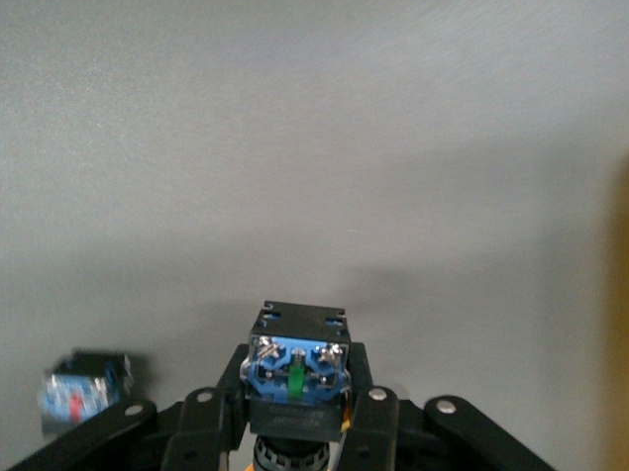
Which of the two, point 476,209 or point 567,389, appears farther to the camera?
point 567,389

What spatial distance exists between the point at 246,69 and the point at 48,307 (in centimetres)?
18.0

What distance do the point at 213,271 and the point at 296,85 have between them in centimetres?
11.4

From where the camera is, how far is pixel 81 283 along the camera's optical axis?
224 millimetres

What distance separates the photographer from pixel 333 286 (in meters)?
0.230

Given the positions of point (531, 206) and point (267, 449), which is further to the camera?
point (531, 206)

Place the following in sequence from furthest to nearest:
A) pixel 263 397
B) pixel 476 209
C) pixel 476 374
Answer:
pixel 476 374 > pixel 476 209 > pixel 263 397

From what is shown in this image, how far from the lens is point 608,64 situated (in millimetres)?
206

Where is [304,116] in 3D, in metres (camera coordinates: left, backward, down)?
(0.005, -0.207, -0.064)

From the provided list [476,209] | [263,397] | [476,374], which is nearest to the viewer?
[263,397]

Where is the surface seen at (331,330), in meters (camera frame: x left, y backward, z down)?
(-0.006, -0.137, 0.034)

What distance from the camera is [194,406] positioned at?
11.4 centimetres

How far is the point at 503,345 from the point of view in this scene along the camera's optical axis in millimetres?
242

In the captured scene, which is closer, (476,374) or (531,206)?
(531,206)

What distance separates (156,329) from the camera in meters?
0.232

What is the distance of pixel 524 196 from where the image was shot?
22.1 cm

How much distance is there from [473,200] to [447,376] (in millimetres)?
115

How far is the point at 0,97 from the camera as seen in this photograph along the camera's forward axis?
0.199 metres

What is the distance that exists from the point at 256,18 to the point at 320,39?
34mm

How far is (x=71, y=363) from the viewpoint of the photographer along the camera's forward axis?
21.9 centimetres

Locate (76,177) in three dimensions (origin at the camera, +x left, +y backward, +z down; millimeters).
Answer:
(131, -210, -32)

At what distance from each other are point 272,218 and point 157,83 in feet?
0.306

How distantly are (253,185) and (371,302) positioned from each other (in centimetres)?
9.9
